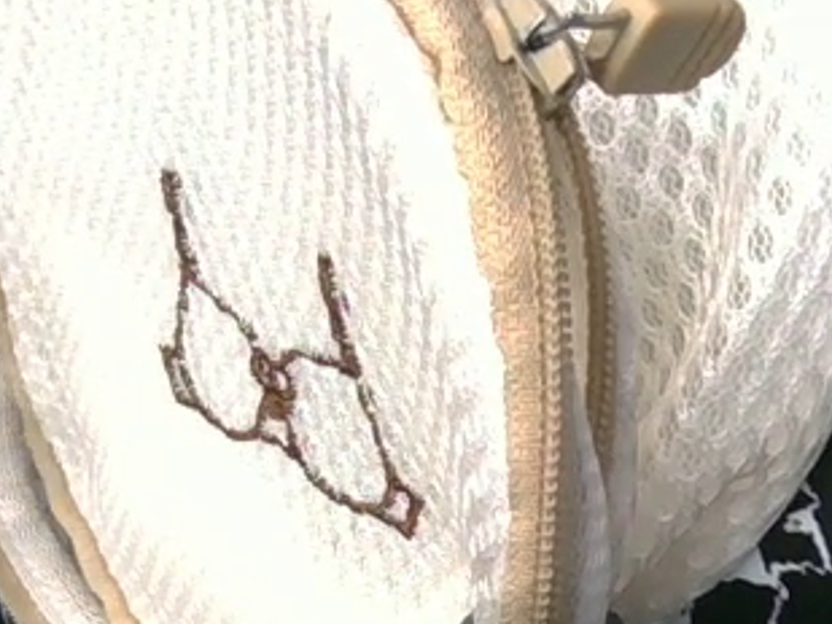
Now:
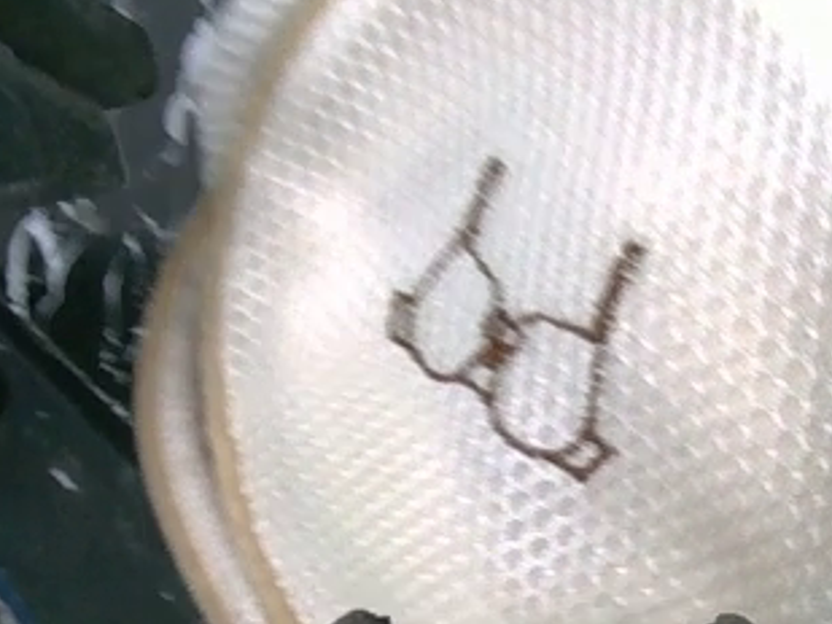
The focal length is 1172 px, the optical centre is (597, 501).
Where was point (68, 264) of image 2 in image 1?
out of view
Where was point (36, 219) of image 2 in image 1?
out of view
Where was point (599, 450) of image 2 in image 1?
moved
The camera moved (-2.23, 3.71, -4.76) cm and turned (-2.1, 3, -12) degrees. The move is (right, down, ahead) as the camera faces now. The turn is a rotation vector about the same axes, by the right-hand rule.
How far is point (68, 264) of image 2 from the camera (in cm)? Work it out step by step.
Match in image 1: out of view, so can't triangulate
Depth ≈ 31.3 cm
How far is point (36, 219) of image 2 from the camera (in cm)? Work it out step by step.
Match in image 1: out of view, so can't triangulate
Depth ≈ 32.2 cm
